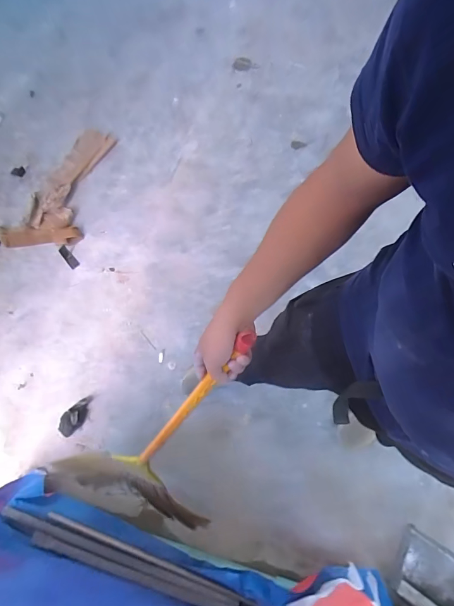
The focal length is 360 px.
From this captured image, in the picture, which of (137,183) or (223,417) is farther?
(137,183)

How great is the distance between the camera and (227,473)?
125.3 cm

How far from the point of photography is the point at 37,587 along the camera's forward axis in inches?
35.12

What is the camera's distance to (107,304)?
147.4 centimetres

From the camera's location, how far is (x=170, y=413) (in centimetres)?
131.5

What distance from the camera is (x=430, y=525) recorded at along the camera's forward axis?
119.3cm

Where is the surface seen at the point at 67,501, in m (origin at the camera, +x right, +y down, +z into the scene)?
(-0.514, 0.642, 1.173)

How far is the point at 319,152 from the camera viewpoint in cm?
160.2

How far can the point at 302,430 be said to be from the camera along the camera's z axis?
131.8 cm

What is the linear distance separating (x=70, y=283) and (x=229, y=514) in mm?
1054

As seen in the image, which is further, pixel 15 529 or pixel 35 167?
pixel 35 167

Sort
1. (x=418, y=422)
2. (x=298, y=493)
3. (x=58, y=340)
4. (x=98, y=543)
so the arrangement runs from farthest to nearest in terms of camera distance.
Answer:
(x=58, y=340) > (x=298, y=493) > (x=98, y=543) > (x=418, y=422)

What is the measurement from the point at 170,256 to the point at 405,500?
1210 millimetres

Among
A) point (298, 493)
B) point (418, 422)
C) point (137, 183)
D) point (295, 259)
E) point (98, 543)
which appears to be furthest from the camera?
point (137, 183)

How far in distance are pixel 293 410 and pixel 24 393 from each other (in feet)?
3.310

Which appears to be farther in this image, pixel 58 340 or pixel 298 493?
pixel 58 340

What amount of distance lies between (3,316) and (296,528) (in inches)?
53.10

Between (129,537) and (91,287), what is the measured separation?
0.909 metres

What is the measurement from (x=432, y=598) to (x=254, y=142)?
5.859 ft

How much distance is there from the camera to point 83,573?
1011 mm

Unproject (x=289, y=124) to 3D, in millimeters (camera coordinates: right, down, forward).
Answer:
(281, -799, 1623)

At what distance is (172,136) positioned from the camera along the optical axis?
160.7cm

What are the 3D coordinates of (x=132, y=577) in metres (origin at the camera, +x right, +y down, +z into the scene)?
(-0.268, 0.778, 1.031)
